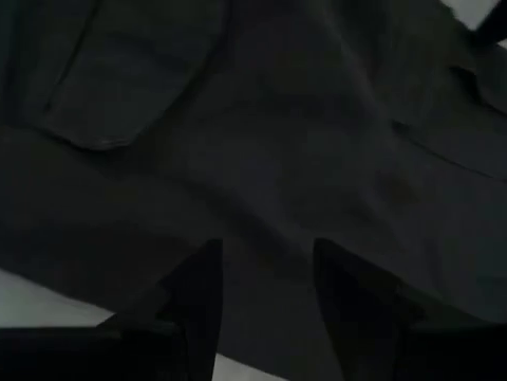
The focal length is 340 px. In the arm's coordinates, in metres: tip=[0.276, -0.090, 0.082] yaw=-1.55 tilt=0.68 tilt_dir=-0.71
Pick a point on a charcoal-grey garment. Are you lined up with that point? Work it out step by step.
Charcoal-grey garment: at (132, 128)
Spot straight below the gripper: (187, 249)
Gap right in the picture ~ -0.032 m
Gap up in the picture ~ 0.062 m
Picture right, in the arm's axes = (cos(yaw), sin(yaw)) = (cos(-1.55), sin(-1.55)) = (0.021, -1.000)
Picture up, in the arm's axes = (-sin(yaw), cos(yaw)) = (1.000, 0.021)
Move = gap right * picture right + gap up * picture up = -0.032 * (0.021, -1.000) + 0.062 * (1.000, 0.021) = (0.061, 0.033) m
Goal = tip + move = (0.276, -0.090) + (0.061, 0.033) = (0.337, -0.057) m
Length of the move = sqrt(0.061**2 + 0.033**2) = 0.069 m
Lined up (within 0.02 m)? 0.069 >= 0.02, so no
